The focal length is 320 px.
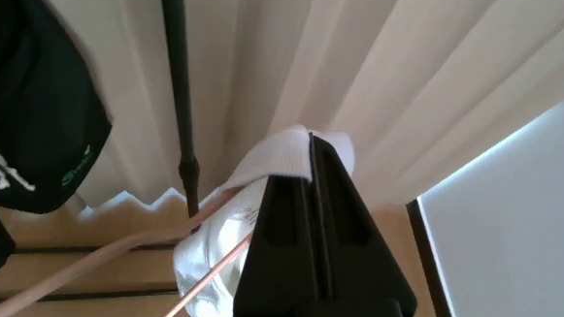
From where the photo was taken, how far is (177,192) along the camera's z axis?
51.06 inches

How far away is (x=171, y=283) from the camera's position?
1.15 metres

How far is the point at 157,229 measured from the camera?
4.052 ft

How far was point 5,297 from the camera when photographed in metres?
1.01

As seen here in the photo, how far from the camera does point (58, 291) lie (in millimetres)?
1059

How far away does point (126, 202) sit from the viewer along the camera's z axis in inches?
49.71

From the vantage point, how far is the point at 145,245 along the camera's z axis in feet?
3.91
